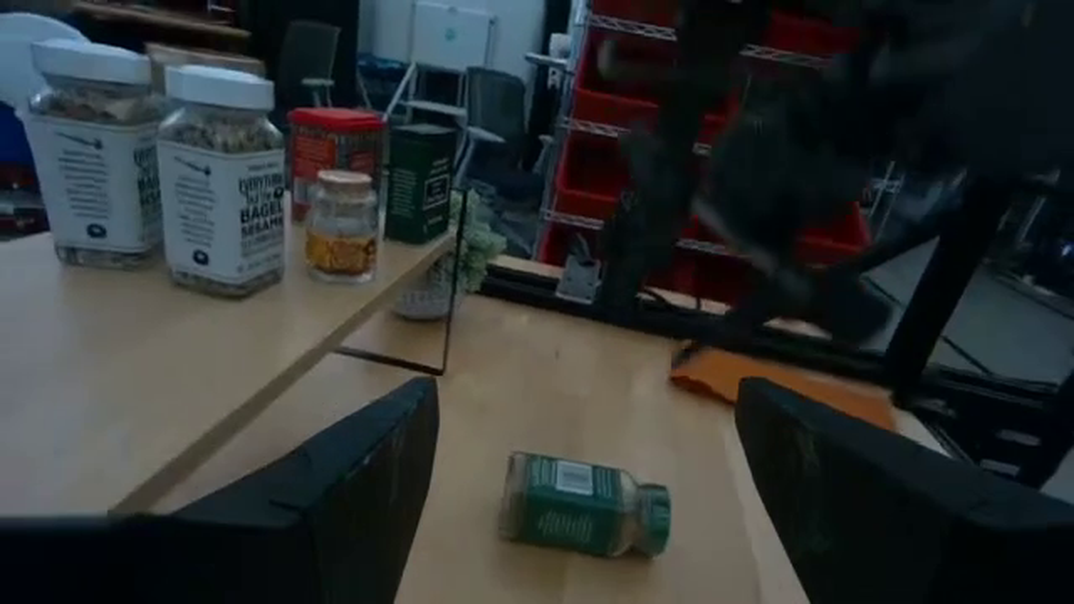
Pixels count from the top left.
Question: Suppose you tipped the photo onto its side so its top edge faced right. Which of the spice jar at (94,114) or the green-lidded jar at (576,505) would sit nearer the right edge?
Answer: the spice jar

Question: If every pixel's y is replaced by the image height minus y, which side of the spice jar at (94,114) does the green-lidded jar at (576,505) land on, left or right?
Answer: right

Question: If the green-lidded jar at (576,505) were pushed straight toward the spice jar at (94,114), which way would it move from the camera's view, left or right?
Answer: left

